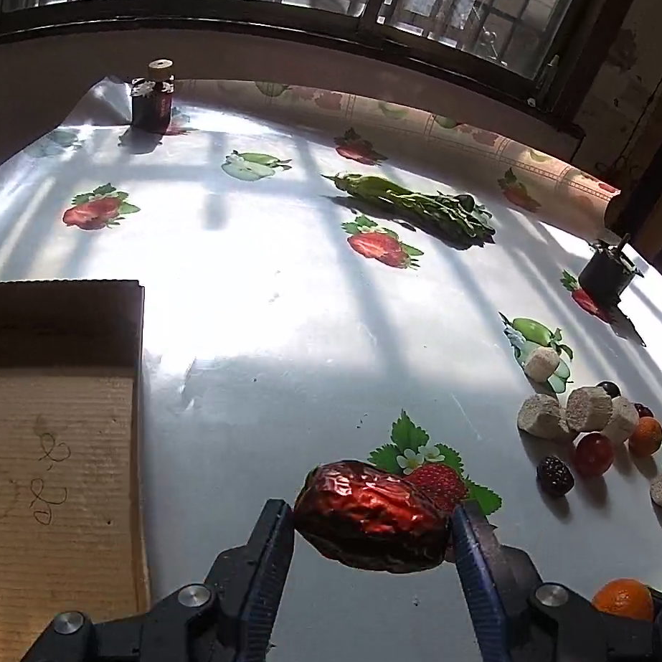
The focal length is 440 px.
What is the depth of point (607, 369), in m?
0.384
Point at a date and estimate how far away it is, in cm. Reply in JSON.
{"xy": [371, 518], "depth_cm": 11.1}
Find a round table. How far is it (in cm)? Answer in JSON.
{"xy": [303, 341], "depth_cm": 28.0}
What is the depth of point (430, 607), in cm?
19.3
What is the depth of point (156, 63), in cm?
39.3
